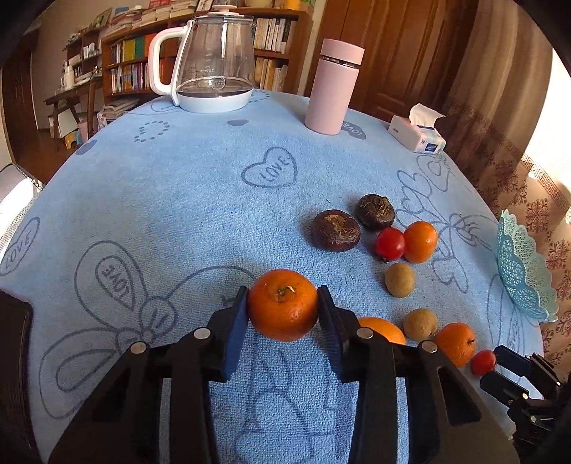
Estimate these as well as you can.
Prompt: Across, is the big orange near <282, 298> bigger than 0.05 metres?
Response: no

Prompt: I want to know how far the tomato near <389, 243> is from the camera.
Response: It's 0.167 metres away.

